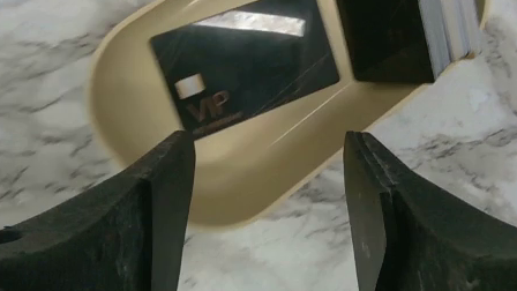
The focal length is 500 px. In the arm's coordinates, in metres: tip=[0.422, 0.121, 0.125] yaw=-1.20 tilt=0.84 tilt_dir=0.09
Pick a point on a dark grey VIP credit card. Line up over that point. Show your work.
Dark grey VIP credit card: at (247, 59)
Spot straight below the gripper: (215, 101)
Error right in the image: about 0.016 m
Error up in the image: about 0.021 m
Image right, in the arm's axes = (cos(yaw), sin(yaw)) = (cos(-1.20), sin(-1.20)) = (0.362, -0.932)
Image up, in the arm's axes = (-sin(yaw), cos(yaw)) = (0.932, 0.362)
Move = error right * image right + error up * image up = 0.016 * (0.362, -0.932) + 0.021 * (0.932, 0.362) = (0.025, -0.007) m
Target = tip + move = (0.422, 0.121) + (0.025, -0.007) = (0.447, 0.114) m
Distance to move = sqrt(0.025^2 + (-0.007)^2) = 0.026 m
Lined up to begin with (within 0.02 m)? 0.026 >= 0.02, so no
